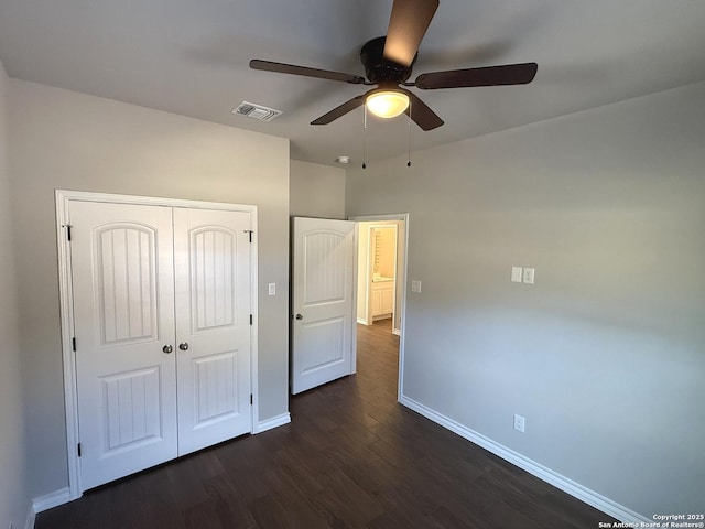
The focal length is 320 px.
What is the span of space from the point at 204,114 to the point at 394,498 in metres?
3.06

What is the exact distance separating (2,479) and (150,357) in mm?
944

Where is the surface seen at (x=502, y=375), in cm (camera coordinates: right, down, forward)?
(125, 92, 263)

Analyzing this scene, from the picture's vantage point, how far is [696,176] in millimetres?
1794

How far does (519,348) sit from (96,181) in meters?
3.28

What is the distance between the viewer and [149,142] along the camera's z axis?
227cm

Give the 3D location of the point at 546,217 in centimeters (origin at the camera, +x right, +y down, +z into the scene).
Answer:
(145, -35, 237)

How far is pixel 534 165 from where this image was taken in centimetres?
242

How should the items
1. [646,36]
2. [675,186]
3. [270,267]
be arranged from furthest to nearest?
[270,267]
[675,186]
[646,36]

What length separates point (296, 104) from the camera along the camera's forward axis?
2146mm

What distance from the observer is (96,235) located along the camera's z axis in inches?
82.9

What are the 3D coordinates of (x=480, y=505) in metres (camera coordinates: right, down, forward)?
(0.87, 1.63, 2.15)

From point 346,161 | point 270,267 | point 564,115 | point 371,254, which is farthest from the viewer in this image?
point 371,254

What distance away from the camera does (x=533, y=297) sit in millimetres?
2445

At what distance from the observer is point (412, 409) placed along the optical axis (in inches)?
132

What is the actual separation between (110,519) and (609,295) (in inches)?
137

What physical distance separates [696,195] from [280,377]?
325cm

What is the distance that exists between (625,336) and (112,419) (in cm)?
349

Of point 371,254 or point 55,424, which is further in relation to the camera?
point 371,254

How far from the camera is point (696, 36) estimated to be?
1.39 metres

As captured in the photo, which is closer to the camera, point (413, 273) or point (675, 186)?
point (675, 186)

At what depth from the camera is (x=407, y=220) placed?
3.35 metres

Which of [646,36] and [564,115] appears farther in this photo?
[564,115]
